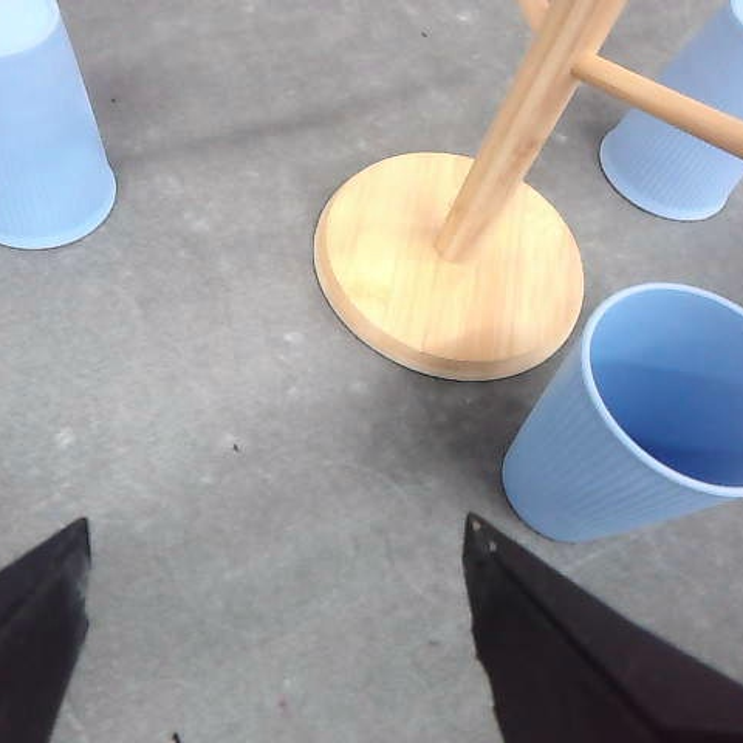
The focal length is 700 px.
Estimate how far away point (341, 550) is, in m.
0.317
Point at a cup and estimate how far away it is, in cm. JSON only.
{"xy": [635, 393], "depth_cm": 31.6}
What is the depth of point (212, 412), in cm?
34.5
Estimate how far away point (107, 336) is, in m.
0.360
